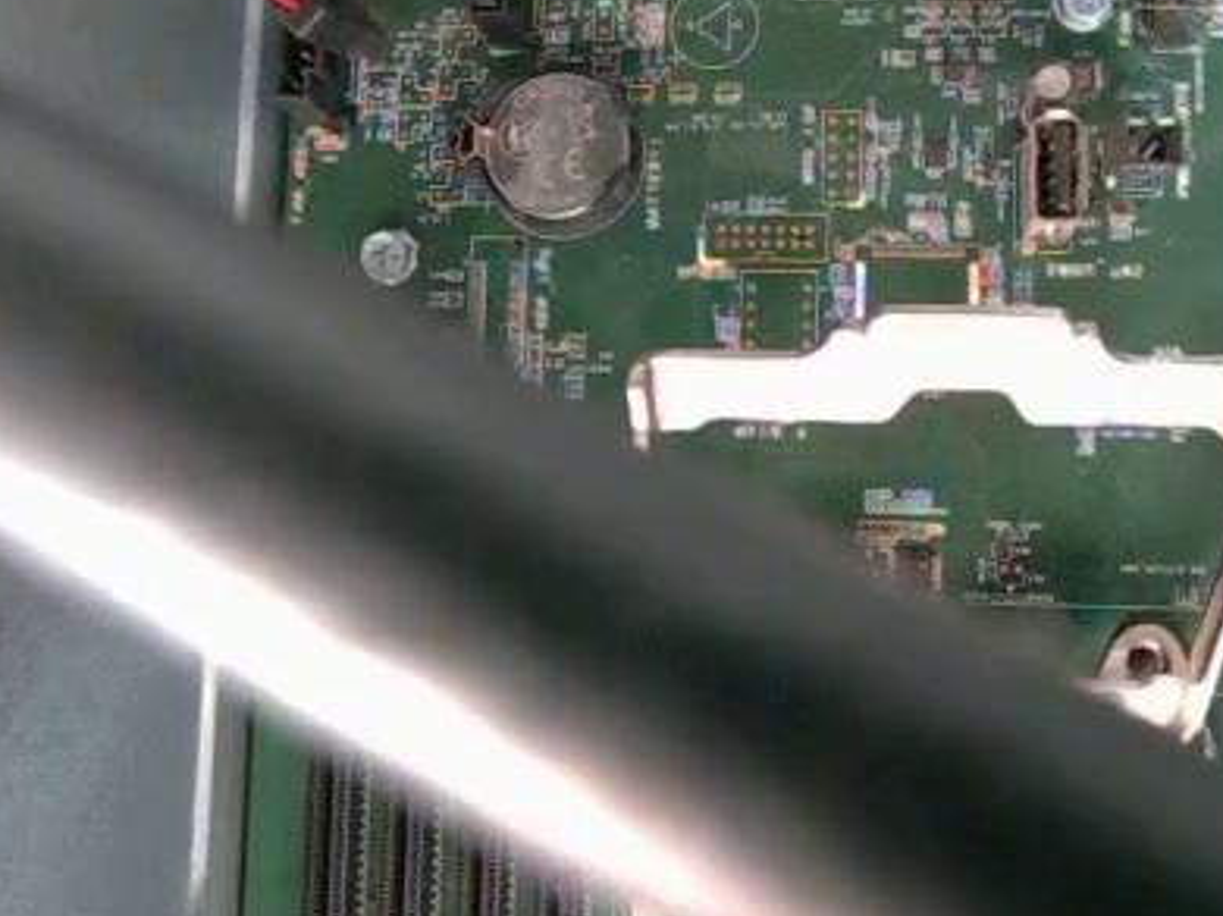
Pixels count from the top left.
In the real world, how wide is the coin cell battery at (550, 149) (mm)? 21 millimetres
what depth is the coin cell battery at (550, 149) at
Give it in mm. 165 millimetres
